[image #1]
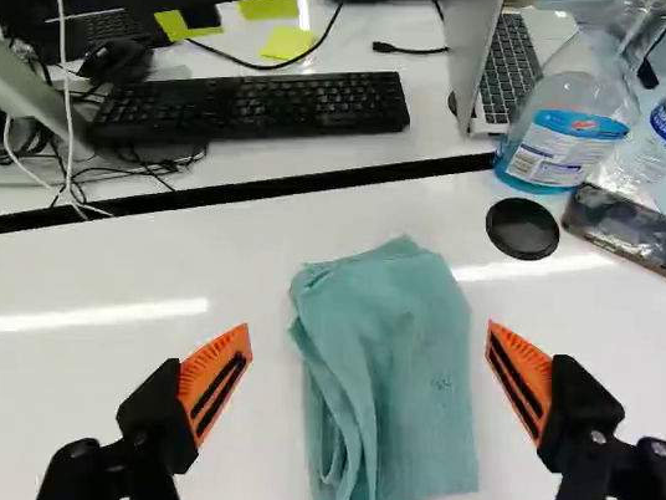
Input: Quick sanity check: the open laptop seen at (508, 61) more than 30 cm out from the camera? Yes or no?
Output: yes
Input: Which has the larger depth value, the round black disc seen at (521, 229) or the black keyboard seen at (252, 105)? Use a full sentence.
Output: Measured from the camera, the farther of the round black disc seen at (521, 229) and the black keyboard seen at (252, 105) is the black keyboard.
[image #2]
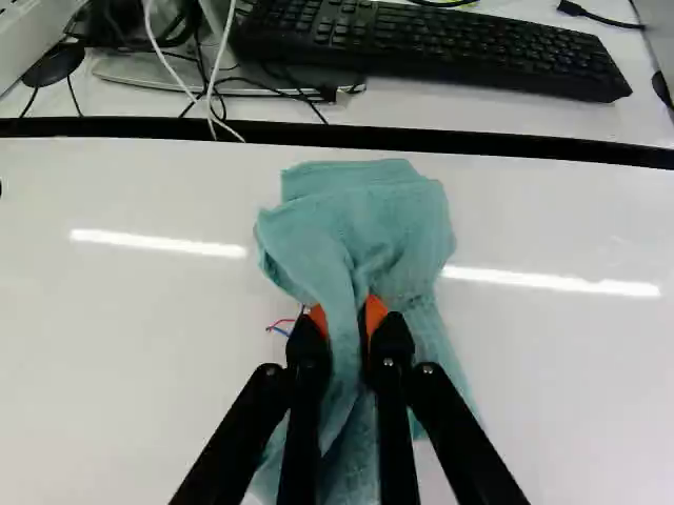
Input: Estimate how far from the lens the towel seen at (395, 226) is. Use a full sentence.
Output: The estimated depth of the towel seen at (395, 226) from the camera is 18.2 cm.
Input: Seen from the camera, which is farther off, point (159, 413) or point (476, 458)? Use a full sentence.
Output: Depth comparison of point (159, 413) and point (476, 458): the farther is point (159, 413).
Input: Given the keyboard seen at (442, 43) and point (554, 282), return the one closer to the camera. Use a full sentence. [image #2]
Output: Looking at the keyboard seen at (442, 43) and point (554, 282), the camera sits closer to point (554, 282).
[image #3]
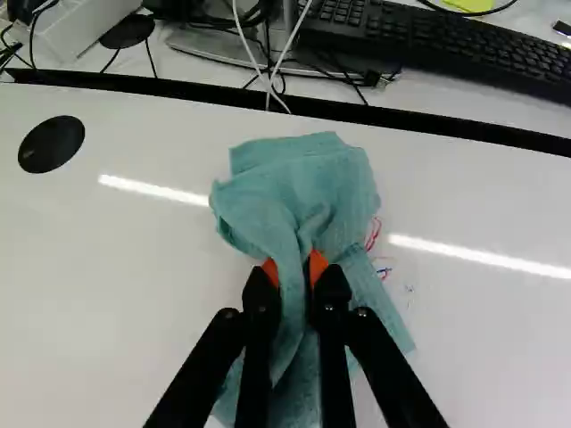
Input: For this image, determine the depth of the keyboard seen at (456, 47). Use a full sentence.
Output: From the lens, the keyboard seen at (456, 47) is about 26.6 cm away.
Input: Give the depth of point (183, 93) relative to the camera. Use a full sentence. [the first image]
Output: Measured from the camera, point (183, 93) is 46.6 cm away.
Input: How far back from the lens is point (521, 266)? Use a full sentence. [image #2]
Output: Point (521, 266) sits 22.5 cm from the camera.
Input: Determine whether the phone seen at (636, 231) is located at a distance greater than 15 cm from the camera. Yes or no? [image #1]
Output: yes
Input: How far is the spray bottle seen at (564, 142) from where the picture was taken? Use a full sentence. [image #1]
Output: The camera depth at the spray bottle seen at (564, 142) is 29.5 cm.
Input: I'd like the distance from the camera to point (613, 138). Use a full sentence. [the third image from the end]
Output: The depth of point (613, 138) is 27.9 cm.
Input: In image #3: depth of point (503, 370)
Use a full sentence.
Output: The photo places point (503, 370) at a depth of 18.0 cm.
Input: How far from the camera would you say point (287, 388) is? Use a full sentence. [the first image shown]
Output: The camera is separated from point (287, 388) by 30.0 cm.
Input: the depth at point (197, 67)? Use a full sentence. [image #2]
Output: The camera's distance to point (197, 67) comes out to 29.0 cm.
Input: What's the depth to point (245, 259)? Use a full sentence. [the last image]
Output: Looking through the camera, point (245, 259) is about 21.4 cm away.
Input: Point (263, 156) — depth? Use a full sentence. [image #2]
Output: Point (263, 156) appears at a camera distance of 26.8 cm.
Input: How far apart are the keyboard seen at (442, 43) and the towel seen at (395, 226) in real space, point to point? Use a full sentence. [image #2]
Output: The keyboard seen at (442, 43) and the towel seen at (395, 226) are 24.8 cm apart.
